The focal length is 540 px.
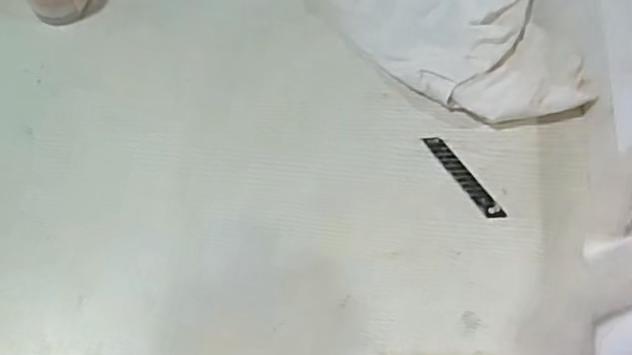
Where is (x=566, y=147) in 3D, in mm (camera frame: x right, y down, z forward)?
(235, -27, 541)

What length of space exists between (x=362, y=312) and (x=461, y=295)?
8.8 cm

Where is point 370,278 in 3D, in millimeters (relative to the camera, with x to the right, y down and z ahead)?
(46, 88, 475)

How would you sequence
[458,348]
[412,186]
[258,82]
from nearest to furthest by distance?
[458,348] → [412,186] → [258,82]

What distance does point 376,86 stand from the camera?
1.813ft

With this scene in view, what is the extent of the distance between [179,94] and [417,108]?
239mm

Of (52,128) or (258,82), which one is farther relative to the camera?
(258,82)

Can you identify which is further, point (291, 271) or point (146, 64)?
point (146, 64)

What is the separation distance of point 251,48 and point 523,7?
28.0cm

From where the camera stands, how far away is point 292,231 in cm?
49.4

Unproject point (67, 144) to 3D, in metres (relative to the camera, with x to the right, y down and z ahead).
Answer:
(-0.239, -0.032, 0.496)

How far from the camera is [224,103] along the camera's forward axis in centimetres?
54.9

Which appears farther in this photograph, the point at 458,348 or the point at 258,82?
the point at 258,82

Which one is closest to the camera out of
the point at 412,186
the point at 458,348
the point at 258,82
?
the point at 458,348

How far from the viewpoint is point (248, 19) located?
0.588 meters

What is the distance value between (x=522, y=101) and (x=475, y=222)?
0.389ft

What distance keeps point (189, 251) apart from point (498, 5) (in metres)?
0.388

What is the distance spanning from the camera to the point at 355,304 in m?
0.466

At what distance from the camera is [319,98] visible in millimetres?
553

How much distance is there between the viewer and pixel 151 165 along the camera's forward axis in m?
0.509

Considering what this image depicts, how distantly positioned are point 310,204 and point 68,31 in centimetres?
32.3

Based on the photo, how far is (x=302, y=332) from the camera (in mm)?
454

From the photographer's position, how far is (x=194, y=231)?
1.608ft
